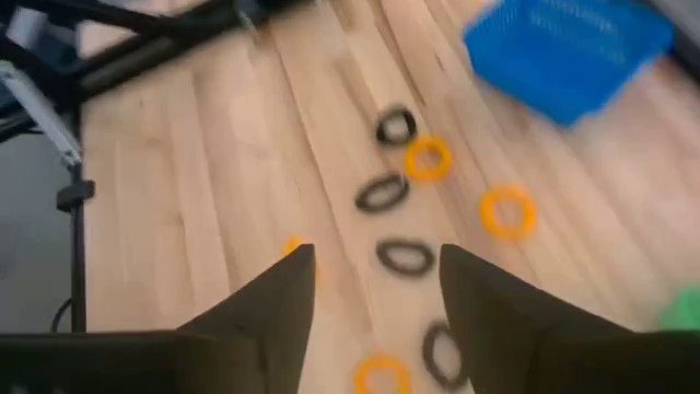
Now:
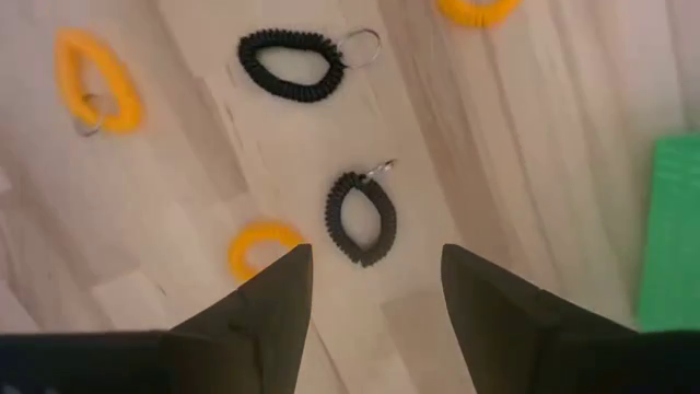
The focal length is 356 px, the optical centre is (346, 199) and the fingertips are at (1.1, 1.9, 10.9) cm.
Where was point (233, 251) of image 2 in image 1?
[358, 374]
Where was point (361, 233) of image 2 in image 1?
[448, 368]
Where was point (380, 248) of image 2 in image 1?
[461, 381]
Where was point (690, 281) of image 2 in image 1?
out of view
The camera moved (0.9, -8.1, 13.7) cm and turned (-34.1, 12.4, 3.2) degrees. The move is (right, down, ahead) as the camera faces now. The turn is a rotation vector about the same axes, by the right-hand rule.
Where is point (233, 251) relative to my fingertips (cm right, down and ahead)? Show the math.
Match in image 1: (358, 374)
Lens distortion: small
Corrected for the turn = (358, 374) rotated by (34.1, -12.4, -3.2) degrees = (284, 151)
Disparity in y = 151 − 251 = -100 px
Pixels from centre = 151 − 199 = -48 px
Depth = (focal length × move down − pixels from centre × move ahead) ÷ disparity = (356 × (-8.1) − (-48) × 13.7) ÷ (-100) = (-2883.6 − (-657.6)) ÷ (-100) = -2226 ÷ (-100) = 22.3 cm
Right of the camera = (x − centre x) × depth ÷ focal length = (233 − 346) × 22.3 ÷ 356 = -7.1 cm
Down from the camera = (y − centre y) × depth ÷ focal length = (251 − 199) × 22.3 ÷ 356 = 3.3 cm
Offset = (right, down, depth) − fingertips = (-7.1, 3.3, 22.3) − (1.1, 1.9, 10.9) = (-8.2, 1.4, 11.4) cm
Would the fingertips close on that exact spot? no
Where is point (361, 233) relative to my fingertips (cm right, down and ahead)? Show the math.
Match in image 1: (448, 368)
Lens distortion: small
Corrected for the turn = (448, 368) rotated by (34.1, -12.4, -3.2) degrees = (364, 139)
Disparity in y = 139 − 233 = -94 px
Pixels from centre = 139 − 199 = -60 px
Depth = (focal length × move down − pixels from centre × move ahead) ÷ disparity = (356 × (-8.1) − (-60) × 13.7) ÷ (-94) = (-2883.6 − (-822)) ÷ (-94) = -2061.6 ÷ (-94) = 21.9 cm
Right of the camera = (x − centre x) × depth ÷ focal length = (361 − 346) × 21.9 ÷ 356 = 0.9 cm
Down from the camera = (y − centre y) × depth ÷ focal length = (233 − 199) × 21.9 ÷ 356 = 2.1 cm
Offset = (right, down, depth) − fingertips = (0.9, 2.1, 21.9) − (1.1, 1.9, 10.9) = (-0.2, 0.2, 11.0) cm
Would the fingertips close on that exact spot? no
